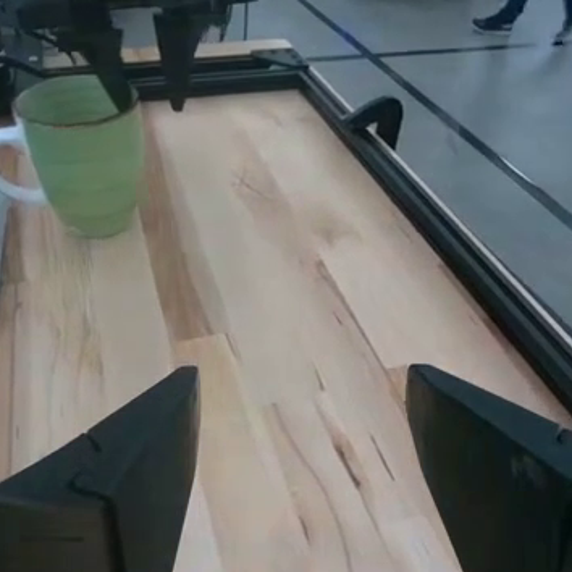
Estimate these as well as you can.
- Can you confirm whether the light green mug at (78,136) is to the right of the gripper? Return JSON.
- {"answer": false}
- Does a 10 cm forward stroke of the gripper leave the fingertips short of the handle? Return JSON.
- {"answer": true}
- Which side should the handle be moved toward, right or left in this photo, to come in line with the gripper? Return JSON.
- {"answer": "right"}
